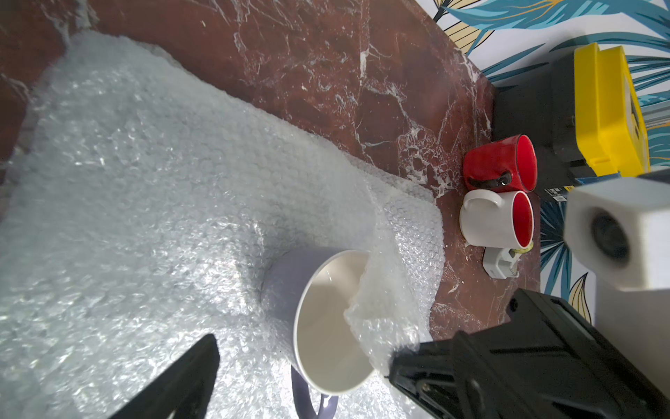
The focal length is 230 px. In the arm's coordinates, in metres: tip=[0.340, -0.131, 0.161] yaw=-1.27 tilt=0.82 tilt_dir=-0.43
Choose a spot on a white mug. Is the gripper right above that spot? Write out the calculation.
White mug: at (496, 215)
Where the gripper would land: (245, 285)
Error right in the picture: about 0.351 m
Error up in the picture: about 0.066 m
Picture right, in the arm's axes = (cos(yaw), sin(yaw)) = (cos(-1.27), sin(-1.27)) = (0.296, -0.955)
Picture up, in the arm's axes = (-sin(yaw), cos(yaw)) = (0.955, 0.296)
Move = error right * picture right + error up * picture up = 0.351 * (0.296, -0.955) + 0.066 * (0.955, 0.296) = (0.167, -0.316) m
Goal = tip + move = (0.340, -0.131) + (0.167, -0.316) = (0.507, -0.447) m
Distance to move = sqrt(0.167^2 + (-0.316)^2) = 0.357 m
Lined up (within 0.02 m)? 0.357 >= 0.02, so no
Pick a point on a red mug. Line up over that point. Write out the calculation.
Red mug: at (501, 164)
Where the gripper would land: (245, 285)
Error right in the picture: about 0.363 m
Error up in the picture: about 0.141 m
Picture right, in the arm's axes = (cos(yaw), sin(yaw)) = (cos(-1.27), sin(-1.27)) = (0.296, -0.955)
Picture up, in the arm's axes = (-sin(yaw), cos(yaw)) = (0.955, 0.296)
Move = error right * picture right + error up * picture up = 0.363 * (0.296, -0.955) + 0.141 * (0.955, 0.296) = (0.242, -0.305) m
Goal = tip + move = (0.340, -0.131) + (0.242, -0.305) = (0.582, -0.436) m
Distance to move = sqrt(0.242^2 + (-0.305)^2) = 0.389 m
Lined up to begin with (within 0.02 m)? 0.389 >= 0.02, so no
